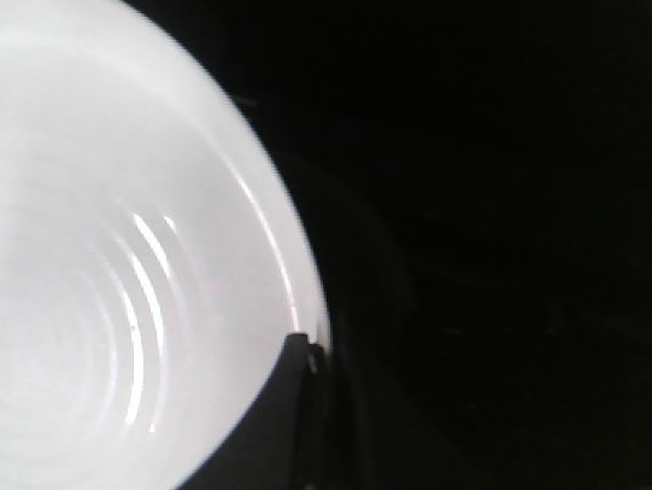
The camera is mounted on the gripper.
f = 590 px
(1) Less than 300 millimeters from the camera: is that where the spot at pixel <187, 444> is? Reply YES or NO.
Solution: YES
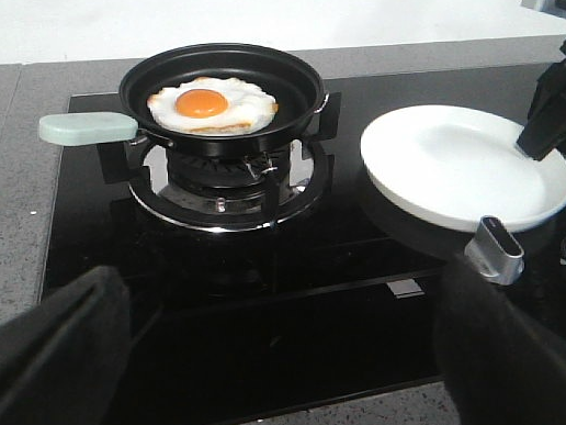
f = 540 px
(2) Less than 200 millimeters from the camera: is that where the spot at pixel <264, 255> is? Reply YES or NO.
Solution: NO
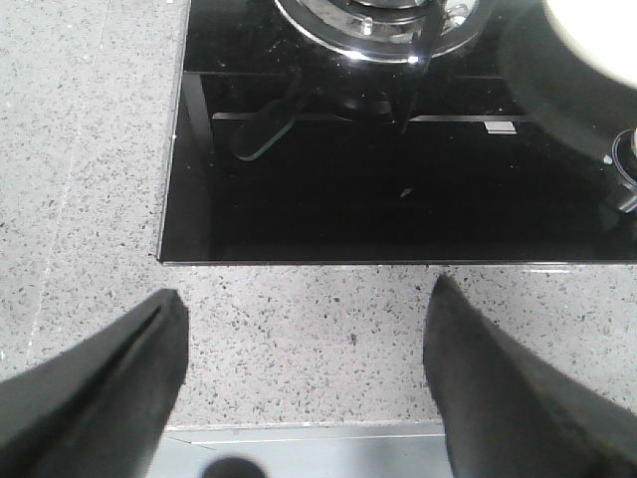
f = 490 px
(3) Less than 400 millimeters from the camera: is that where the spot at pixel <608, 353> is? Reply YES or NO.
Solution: YES
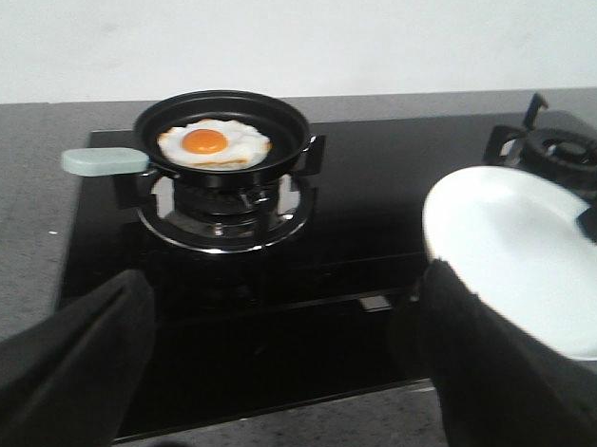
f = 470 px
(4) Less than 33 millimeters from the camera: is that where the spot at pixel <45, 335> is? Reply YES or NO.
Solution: NO
